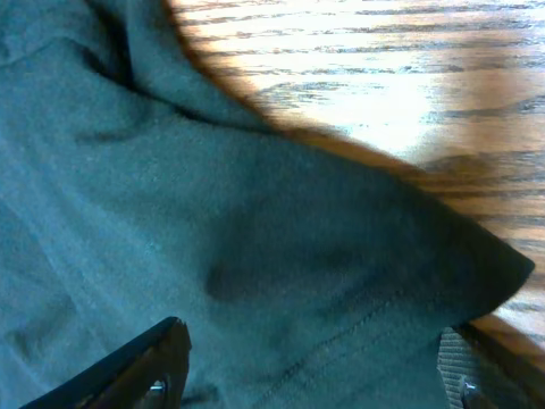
**Question:** Horizontal alignment with the dark cloth at <143, 210> requires moving which way, left or right?
**Answer:** left

**Question:** vertical distance from gripper axis to the dark cloth at <143, 210> (tool frame)?
**Answer:** up by 20 mm

**Question:** Along the gripper's axis, how far is the dark cloth at <143, 210> ahead of the jaws?
**Answer:** 34 mm

